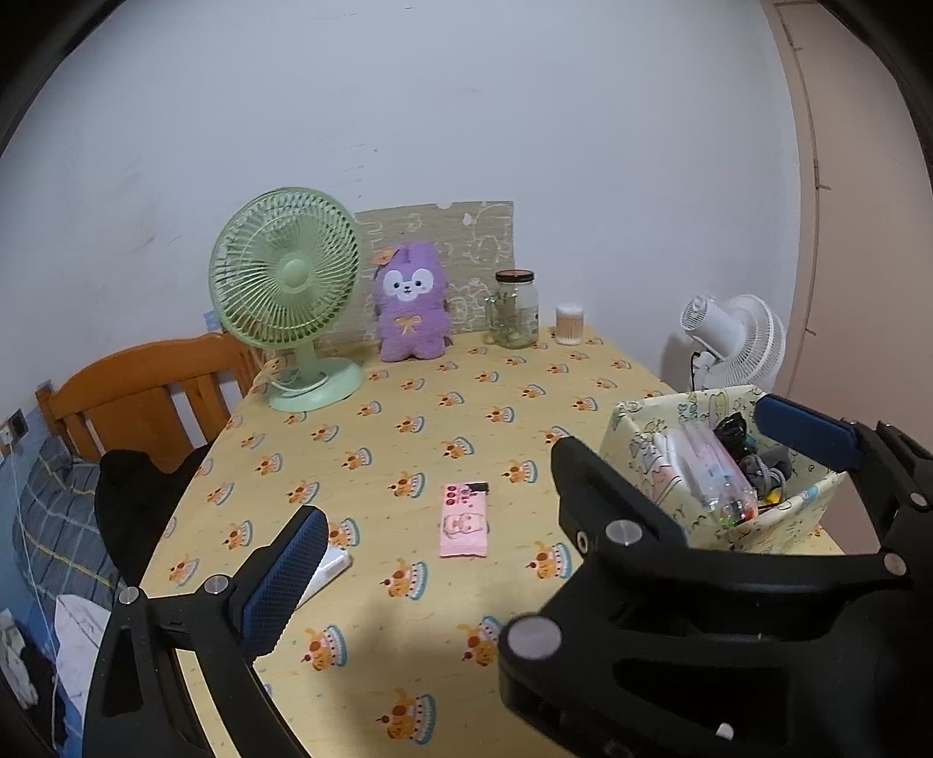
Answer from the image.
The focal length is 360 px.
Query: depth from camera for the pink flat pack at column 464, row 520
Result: 30 centimetres
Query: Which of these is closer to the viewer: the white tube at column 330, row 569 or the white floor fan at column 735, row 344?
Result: the white tube
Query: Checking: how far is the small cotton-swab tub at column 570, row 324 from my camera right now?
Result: 66 centimetres
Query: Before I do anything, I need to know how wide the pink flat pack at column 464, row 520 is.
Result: 4 centimetres
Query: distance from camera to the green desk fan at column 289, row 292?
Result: 39 centimetres
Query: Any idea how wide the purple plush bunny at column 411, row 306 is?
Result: 13 centimetres
